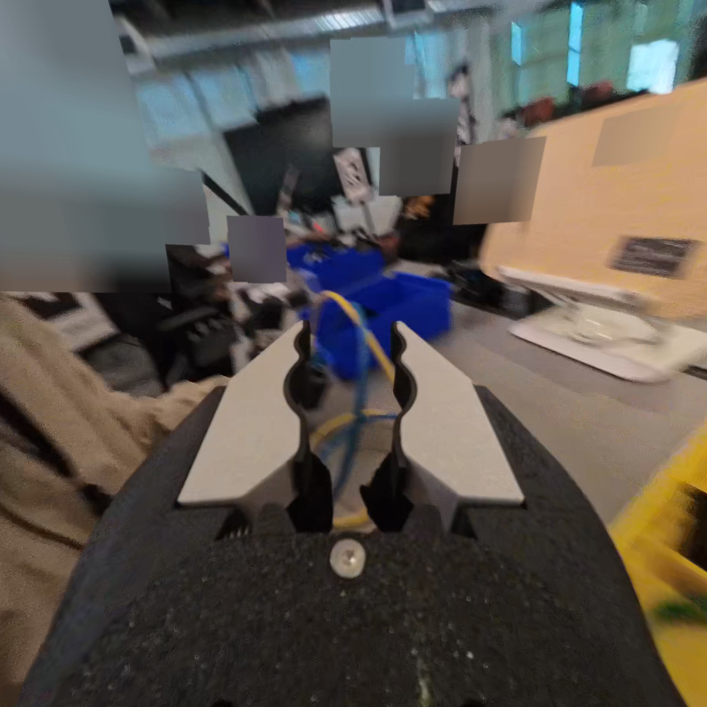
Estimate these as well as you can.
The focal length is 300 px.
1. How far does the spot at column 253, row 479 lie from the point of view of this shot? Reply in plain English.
The spot at column 253, row 479 appears at a camera distance of 6.6 centimetres.
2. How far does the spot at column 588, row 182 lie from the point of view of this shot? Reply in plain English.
The spot at column 588, row 182 appears at a camera distance of 40.3 centimetres.
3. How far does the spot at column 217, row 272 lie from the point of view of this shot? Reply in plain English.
The spot at column 217, row 272 appears at a camera distance of 222.0 centimetres.
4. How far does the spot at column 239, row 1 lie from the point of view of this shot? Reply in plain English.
The spot at column 239, row 1 appears at a camera distance of 354.1 centimetres.
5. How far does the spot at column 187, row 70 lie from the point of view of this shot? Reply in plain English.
The spot at column 187, row 70 appears at a camera distance of 391.1 centimetres.
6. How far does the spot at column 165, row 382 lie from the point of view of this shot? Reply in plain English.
The spot at column 165, row 382 appears at a camera distance of 131.6 centimetres.
